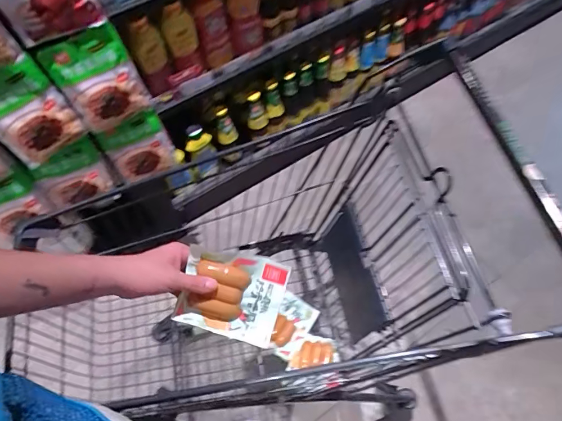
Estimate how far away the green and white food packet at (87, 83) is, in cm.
85.5
